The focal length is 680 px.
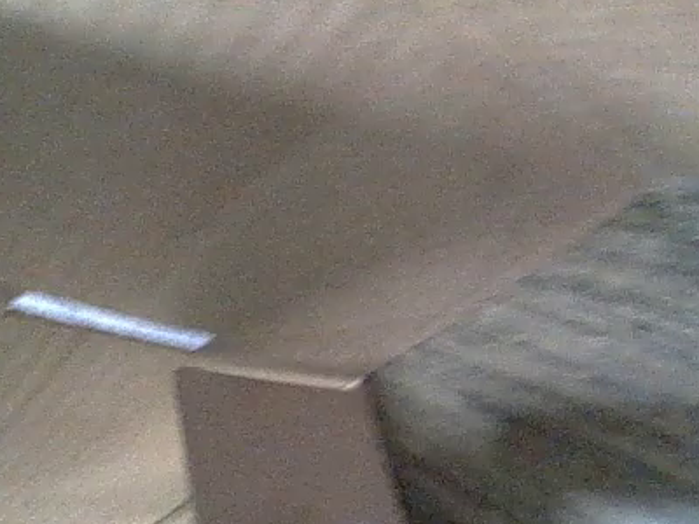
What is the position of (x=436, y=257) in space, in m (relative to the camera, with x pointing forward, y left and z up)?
(0.103, -0.013, 0.000)

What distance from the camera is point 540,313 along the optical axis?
109 millimetres

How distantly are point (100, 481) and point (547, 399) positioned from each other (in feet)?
0.30

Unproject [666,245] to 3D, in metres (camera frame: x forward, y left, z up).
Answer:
(0.098, -0.045, 0.002)

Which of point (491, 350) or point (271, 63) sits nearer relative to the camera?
point (271, 63)

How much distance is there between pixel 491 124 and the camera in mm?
83

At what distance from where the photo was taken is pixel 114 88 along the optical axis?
0.214 feet

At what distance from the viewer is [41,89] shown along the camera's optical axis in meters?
0.06

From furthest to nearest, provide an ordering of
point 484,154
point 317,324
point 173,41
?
point 317,324
point 484,154
point 173,41

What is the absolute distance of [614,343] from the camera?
0.10 m

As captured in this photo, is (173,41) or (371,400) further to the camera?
(371,400)

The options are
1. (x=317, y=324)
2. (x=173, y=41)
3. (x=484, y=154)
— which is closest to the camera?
(x=173, y=41)

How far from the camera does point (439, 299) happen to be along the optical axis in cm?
11.4

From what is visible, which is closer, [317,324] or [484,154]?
[484,154]

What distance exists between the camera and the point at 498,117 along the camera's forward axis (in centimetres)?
8.2

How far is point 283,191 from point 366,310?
33mm

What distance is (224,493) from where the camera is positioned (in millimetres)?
101

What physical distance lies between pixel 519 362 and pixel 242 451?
0.155 feet

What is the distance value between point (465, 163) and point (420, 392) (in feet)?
0.16

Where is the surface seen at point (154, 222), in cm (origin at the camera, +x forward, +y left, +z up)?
(8.1, 2.3, 0.5)

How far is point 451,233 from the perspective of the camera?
9.9cm

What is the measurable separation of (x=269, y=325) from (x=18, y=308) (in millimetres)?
36
